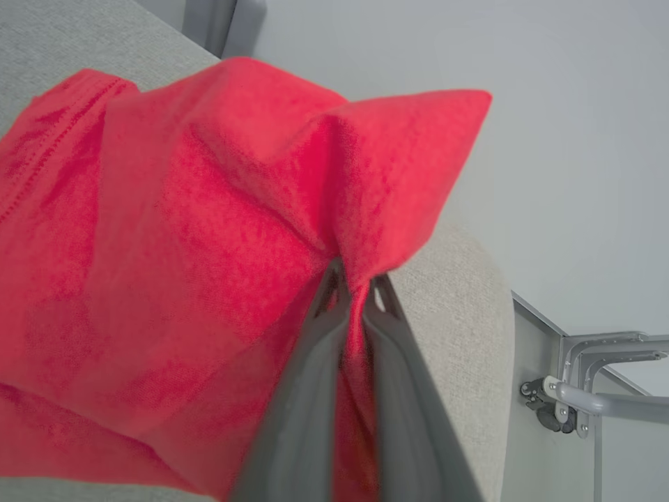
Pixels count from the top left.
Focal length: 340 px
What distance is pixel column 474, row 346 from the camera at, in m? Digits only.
0.291
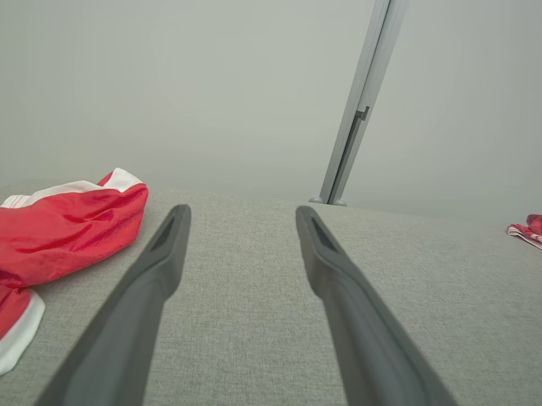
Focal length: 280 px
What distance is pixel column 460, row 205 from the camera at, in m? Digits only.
0.844
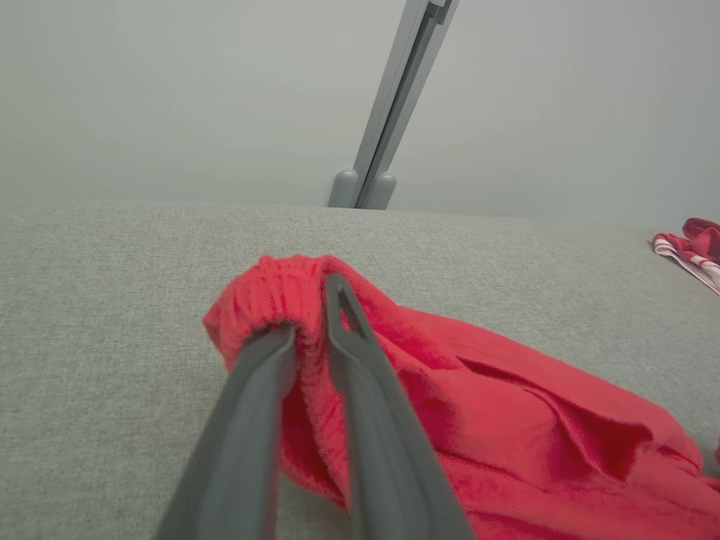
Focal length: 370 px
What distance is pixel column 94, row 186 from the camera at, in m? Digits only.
0.508
